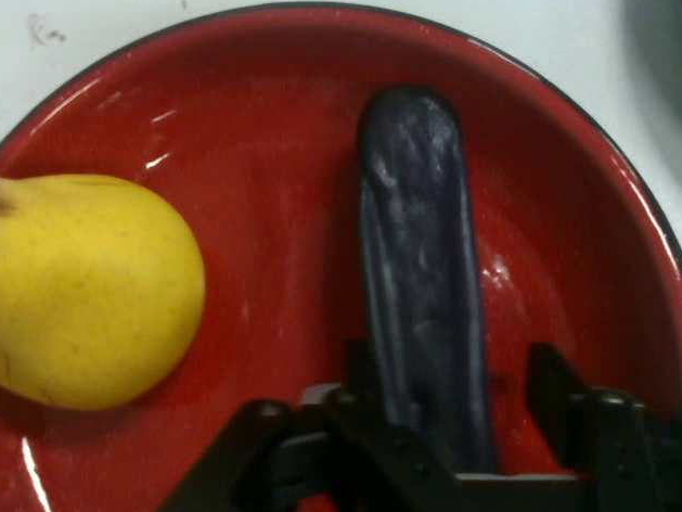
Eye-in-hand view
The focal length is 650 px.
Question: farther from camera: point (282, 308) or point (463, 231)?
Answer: point (282, 308)

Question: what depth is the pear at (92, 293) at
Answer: 16.9 centimetres

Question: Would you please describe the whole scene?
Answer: A red bowl with a dark rim sits on a whitish surface. Inside it are a round yellow fruit on the left and a long, dark purple eggplant near the middle. Black gripper fingers reach in from the bottom of the view, one on either side of the eggplant.

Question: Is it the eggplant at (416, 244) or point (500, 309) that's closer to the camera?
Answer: the eggplant at (416, 244)

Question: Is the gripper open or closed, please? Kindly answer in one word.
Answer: Open

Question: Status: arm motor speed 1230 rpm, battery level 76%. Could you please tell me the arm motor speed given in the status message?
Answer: The arm motor speed is 1230 rpm.

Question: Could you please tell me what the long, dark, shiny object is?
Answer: An eggplant

